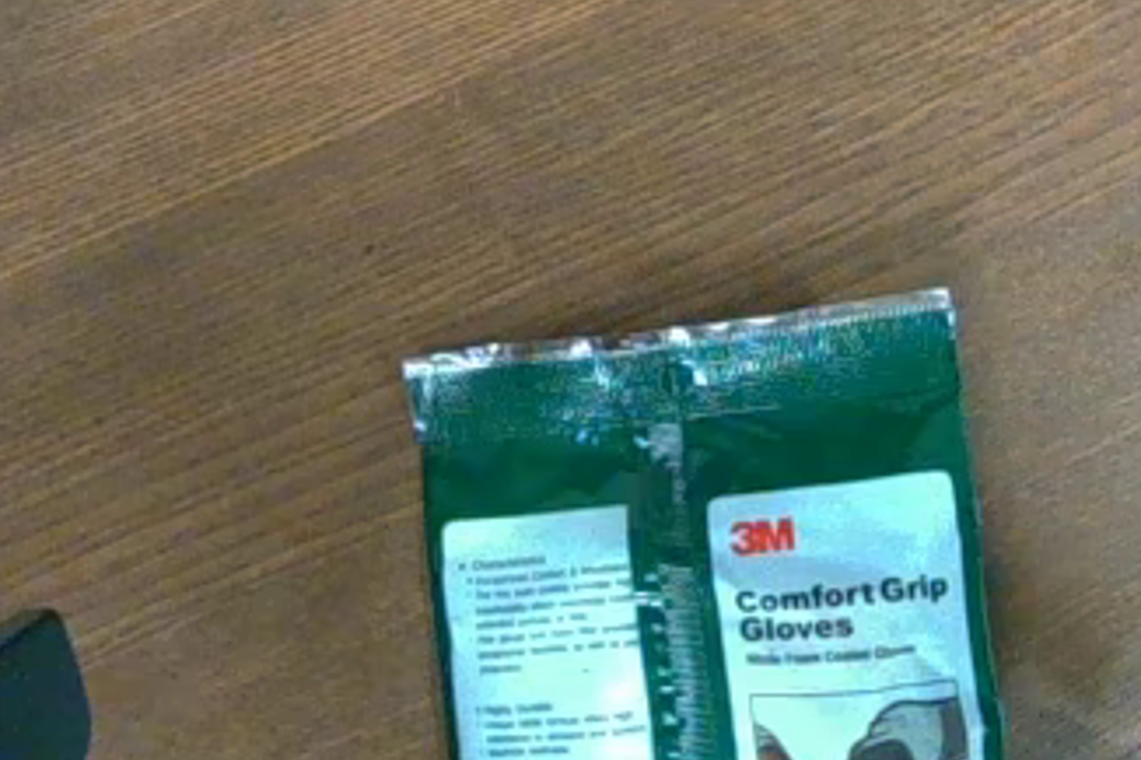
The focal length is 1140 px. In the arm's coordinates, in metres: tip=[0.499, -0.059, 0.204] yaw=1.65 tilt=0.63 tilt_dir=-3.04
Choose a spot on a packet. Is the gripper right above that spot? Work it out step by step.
Packet: pixel (698, 485)
Spot straight below the gripper: (660, 533)
Offset right in the image ~ 0.009 m
Offset up in the image ~ 0.012 m
Image right, in the arm's axes = (cos(yaw), sin(yaw)) = (cos(1.65), sin(1.65)) = (-0.079, 0.997)
Image up, in the arm's axes = (-sin(yaw), cos(yaw)) = (-0.997, -0.079)
Move = offset right * image right + offset up * image up = 0.009 * (-0.079, 0.997) + 0.012 * (-0.997, -0.079) = (-0.013, 0.008) m
New position = tip + move = (0.499, -0.059) + (-0.013, 0.008) = (0.486, -0.051) m
Length of the move = sqrt((-0.013)**2 + 0.008**2) = 0.015 m
Lined up (within 0.02 m)? 0.015 < 0.02, so yes
